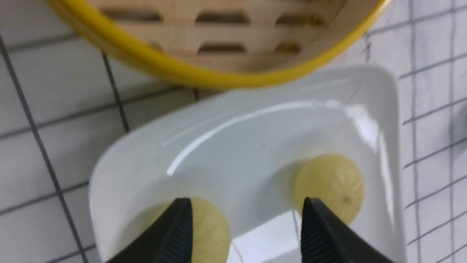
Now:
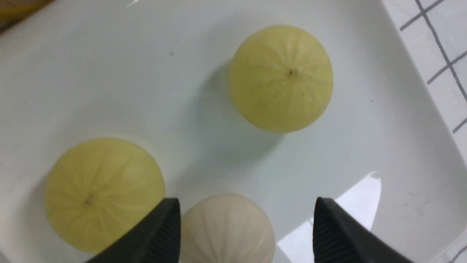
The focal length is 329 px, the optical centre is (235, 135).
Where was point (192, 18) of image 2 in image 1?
[282, 127]
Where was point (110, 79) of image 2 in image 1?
[216, 154]
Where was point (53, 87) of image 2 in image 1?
[178, 150]
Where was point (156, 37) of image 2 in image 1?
[255, 134]
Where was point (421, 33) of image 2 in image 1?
[408, 174]
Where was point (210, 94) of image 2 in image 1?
[274, 182]
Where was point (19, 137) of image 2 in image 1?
[140, 179]
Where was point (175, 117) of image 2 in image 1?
[246, 192]
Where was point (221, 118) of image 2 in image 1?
[275, 200]
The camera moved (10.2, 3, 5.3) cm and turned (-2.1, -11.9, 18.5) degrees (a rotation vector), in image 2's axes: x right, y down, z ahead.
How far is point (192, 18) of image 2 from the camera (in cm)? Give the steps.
Same point in image 1: (282, 127)
Lens distortion: small
With the camera's turn undone = (282, 127) rotated by (2.1, 11.9, -18.5) degrees = (347, 88)
Shift in x = 347 - 192 = 155 px
Pixels from centre = 347 - 235 = 112 px
Depth = (focal length * move right - pixels from centre * move ahead) / shift = (329 * 10.2 - 112 * 5.3) / 155 = (3355.8 - 593.6) / 155 = 2762.2 / 155 = 17.8 cm
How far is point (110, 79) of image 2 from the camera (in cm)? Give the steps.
Same point in image 1: (216, 154)
Lens distortion: small
With the camera's turn undone = (216, 154) rotated by (2.1, 11.9, -18.5) degrees = (289, 136)
Shift in x = 289 - 110 = 179 px
Pixels from centre = 289 - 235 = 54 px
Depth = (focal length * move right - pixels from centre * move ahead) / shift = (329 * 10.2 - 54 * 5.3) / 179 = (3355.8 - 286.2) / 179 = 3069.6 / 179 = 17.1 cm
